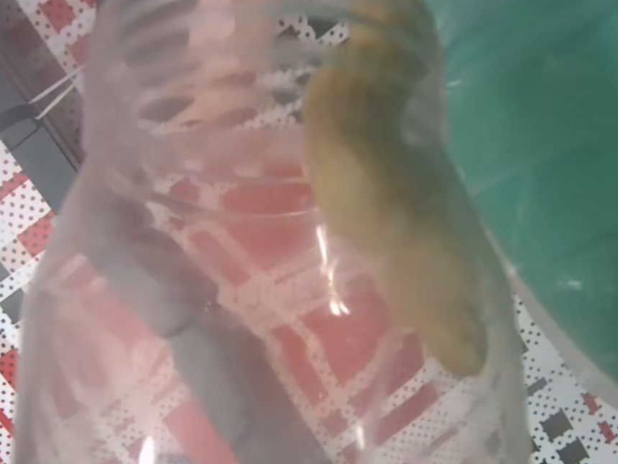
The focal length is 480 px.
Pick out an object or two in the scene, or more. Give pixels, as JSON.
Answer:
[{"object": "jar", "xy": [259, 291]}]

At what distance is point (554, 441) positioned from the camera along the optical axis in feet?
1.421

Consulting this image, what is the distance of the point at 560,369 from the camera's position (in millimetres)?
428

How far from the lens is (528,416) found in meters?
0.428

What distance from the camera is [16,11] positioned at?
35.1 cm

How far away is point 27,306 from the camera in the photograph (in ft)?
1.226

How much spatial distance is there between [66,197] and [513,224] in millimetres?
269

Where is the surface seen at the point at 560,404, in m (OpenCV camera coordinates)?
(0.219, 0.143, 0.430)

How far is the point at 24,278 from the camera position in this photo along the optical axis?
372mm

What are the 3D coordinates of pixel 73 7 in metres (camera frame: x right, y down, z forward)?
(-0.172, -0.151, 0.355)

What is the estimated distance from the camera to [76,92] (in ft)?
1.188

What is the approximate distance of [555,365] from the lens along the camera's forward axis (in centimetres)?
42.7

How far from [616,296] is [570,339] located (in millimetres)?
18
